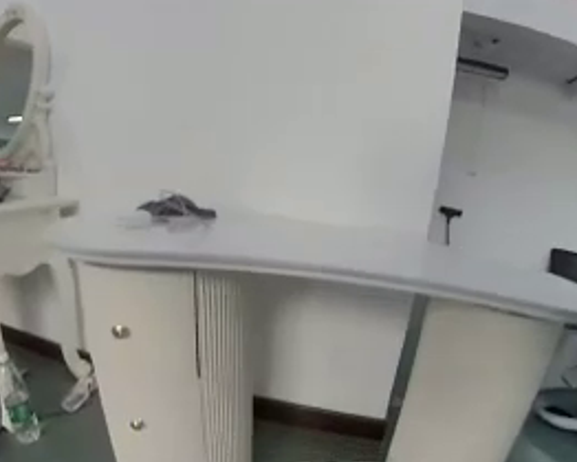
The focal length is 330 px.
<question>Can you tell how far pixel 338,207 is from the camera, in cm?</question>
<answer>99.1 centimetres.</answer>
<question>Give the 3D distance separating pixel 205,399 and pixel 366,410. In cm, please.</question>
<answer>About 67.8 centimetres, straight-line.</answer>
<question>Is pixel 459,188 or pixel 474,368 the nearer one?</question>
<answer>It looks like pixel 474,368 is nearer.</answer>
<question>Along the viewing direction, how far away is pixel 205,399, in cm?</question>
<answer>I'd say 63.3 centimetres.</answer>
<question>Can you tell how far pixel 542,315 is from the camera, in cm?</question>
<answer>Pixel 542,315 sits about 40.4 centimetres away.</answer>
<question>need distance pixel 474,368 to pixel 338,207
In cm, please.</question>
<answer>The distance is about 59.9 centimetres.</answer>
<question>Are the camera and pixel 375,383 separated by more than 200 centimetres? Write 1 for yes and 0 for no.</question>
<answer>0</answer>
<question>For this image, determine the depth of pixel 366,410. In cm, please.</question>
<answer>Approximately 104.4 centimetres.</answer>
